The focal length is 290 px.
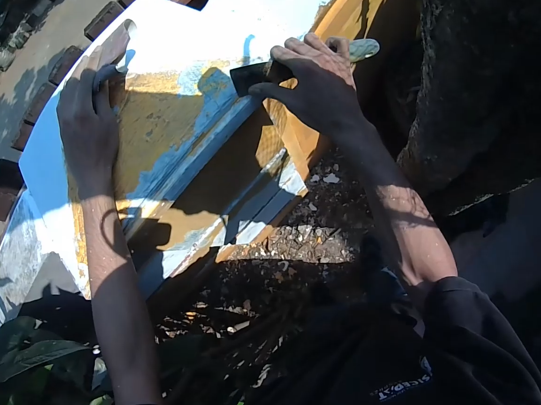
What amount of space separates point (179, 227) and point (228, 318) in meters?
0.970

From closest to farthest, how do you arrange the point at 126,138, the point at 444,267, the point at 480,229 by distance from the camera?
1. the point at 444,267
2. the point at 126,138
3. the point at 480,229

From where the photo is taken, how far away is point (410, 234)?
0.312 metres

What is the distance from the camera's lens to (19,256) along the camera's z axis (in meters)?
0.427

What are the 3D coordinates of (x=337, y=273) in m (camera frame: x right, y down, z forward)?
(0.340, 0.352, 1.389)

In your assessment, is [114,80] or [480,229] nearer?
[114,80]

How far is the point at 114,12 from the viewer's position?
493mm

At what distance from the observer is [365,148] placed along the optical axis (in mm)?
311

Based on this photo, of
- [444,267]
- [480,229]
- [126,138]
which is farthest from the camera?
[480,229]

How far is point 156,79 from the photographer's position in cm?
33.2

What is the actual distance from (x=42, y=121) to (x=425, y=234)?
1.917 feet

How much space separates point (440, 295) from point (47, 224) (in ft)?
2.029

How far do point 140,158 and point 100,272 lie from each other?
15.5 centimetres

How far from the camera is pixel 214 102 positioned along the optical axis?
0.354 metres

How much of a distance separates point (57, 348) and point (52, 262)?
0.261m

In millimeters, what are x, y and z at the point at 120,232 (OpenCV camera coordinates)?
(-186, 38, 323)

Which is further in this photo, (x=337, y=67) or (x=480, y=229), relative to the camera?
(x=480, y=229)

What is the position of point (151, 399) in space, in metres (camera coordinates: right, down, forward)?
(-0.132, 0.230, 0.256)

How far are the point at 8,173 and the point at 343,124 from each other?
0.949 meters

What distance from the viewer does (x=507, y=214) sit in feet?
3.370

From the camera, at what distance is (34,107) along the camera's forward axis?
1.644 ft

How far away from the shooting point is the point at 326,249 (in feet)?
4.622
